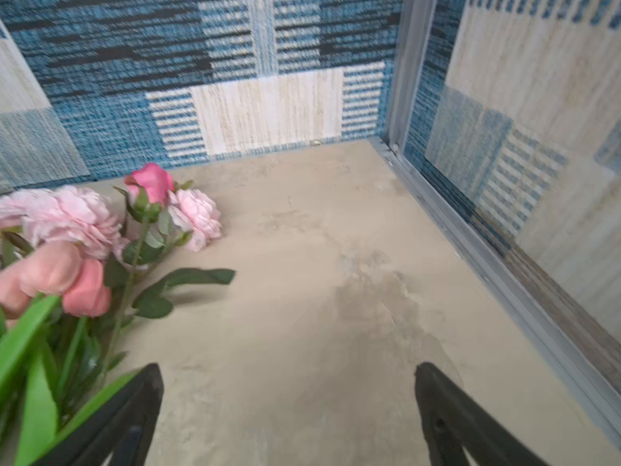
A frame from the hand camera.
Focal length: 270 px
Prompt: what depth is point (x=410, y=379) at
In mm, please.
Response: 228 mm

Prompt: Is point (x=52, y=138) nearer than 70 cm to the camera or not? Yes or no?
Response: Yes

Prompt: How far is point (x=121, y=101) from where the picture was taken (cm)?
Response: 40.7 cm

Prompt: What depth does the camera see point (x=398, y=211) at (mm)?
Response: 371 mm

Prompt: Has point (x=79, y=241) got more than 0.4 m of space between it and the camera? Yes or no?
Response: No

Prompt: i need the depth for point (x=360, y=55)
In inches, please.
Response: 17.5 in

